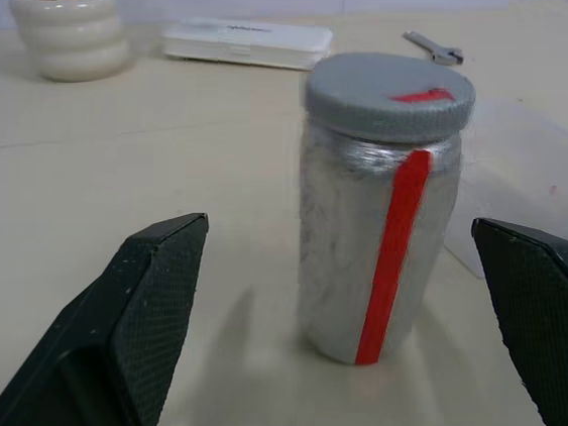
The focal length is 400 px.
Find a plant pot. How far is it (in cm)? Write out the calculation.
Position in the image: (71, 31)
Edge pixels: (26, 46), (119, 19)
Apparent size = sqrt((119 - 26)^2 + (46 - 19)^2) = 97 px
True size: about 8.8 cm
Depth = focal length * true size / apparent size = 400 * 8.8 / 97 = 36.3 cm
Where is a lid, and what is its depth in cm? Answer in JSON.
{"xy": [388, 95], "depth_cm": 10.8}
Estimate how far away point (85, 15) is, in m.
0.36
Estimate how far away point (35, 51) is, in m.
0.37
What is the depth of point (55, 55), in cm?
37.0
